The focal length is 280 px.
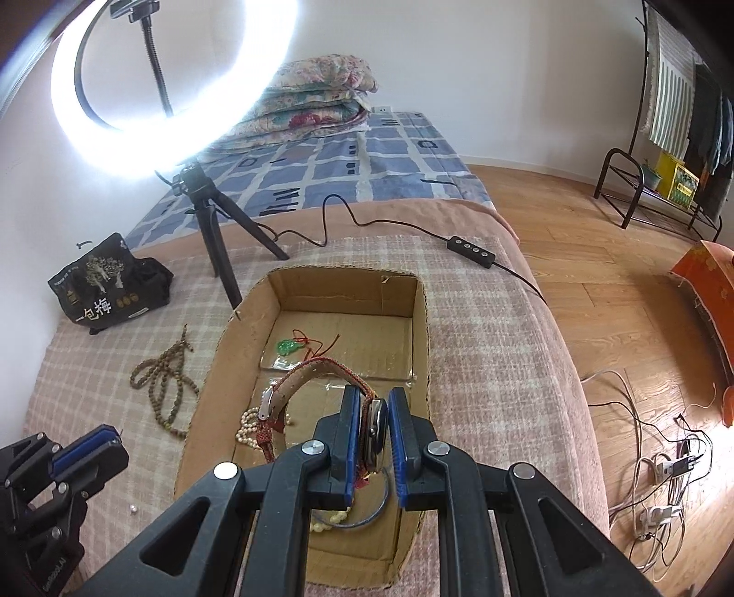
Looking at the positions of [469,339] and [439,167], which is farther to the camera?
[439,167]

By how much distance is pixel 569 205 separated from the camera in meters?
1.106

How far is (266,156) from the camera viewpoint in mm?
793

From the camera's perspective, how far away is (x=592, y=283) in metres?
0.772

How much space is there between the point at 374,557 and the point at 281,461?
0.174 metres

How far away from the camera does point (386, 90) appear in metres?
1.088

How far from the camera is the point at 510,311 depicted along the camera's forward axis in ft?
1.002

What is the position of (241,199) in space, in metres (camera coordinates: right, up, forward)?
(-0.306, 0.286, 0.585)

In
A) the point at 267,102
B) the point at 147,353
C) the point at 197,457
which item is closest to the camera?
the point at 197,457

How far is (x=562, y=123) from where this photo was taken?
1.065 meters

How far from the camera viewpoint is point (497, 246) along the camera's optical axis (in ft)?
1.253

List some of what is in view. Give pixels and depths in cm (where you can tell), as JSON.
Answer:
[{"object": "red-strapped watch", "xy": [377, 431], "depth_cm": 10.9}, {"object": "shallow cardboard box", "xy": [216, 367], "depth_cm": 21.9}, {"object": "black snack bag", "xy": [110, 285]}, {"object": "brown bead necklace", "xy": [160, 381]}, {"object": "pearl strand", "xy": [248, 427]}, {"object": "wooden floor", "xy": [597, 285], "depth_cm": 76.4}]

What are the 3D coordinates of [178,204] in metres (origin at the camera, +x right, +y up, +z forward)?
(-0.576, 0.345, 0.657)

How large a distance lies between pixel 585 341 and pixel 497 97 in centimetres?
132.3

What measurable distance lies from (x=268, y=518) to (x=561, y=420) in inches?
10.79

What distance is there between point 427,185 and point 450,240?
0.795 feet

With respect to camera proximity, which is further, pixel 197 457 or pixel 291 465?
pixel 197 457

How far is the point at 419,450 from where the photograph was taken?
0.261ft
